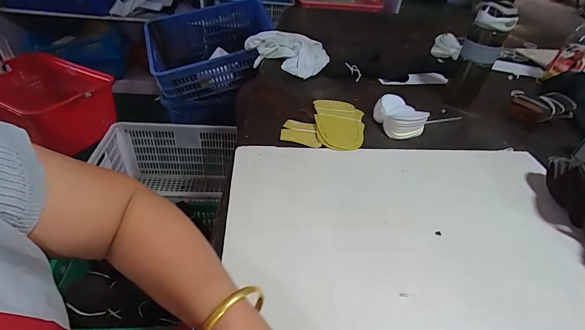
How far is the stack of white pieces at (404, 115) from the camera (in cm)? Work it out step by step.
Edges: (374, 106), (422, 132)
Real span ≈ 11.7 cm
Span in pixels = √((422 − 374)² + (132 − 106)²) = 55 px
Focal length ≈ 320 px
Distance from the camera = focal length × real span ÷ span in pixels = 320 × 11.7 ÷ 55 = 68.1 cm
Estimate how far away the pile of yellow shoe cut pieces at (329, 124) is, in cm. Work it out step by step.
Edges: (280, 129), (363, 138)
Real span ≈ 17.4 cm
Span in pixels = √((363 − 280)² + (138 − 129)²) = 83 px
Distance from the camera = focal length × real span ÷ span in pixels = 320 × 17.4 ÷ 83 = 67.1 cm
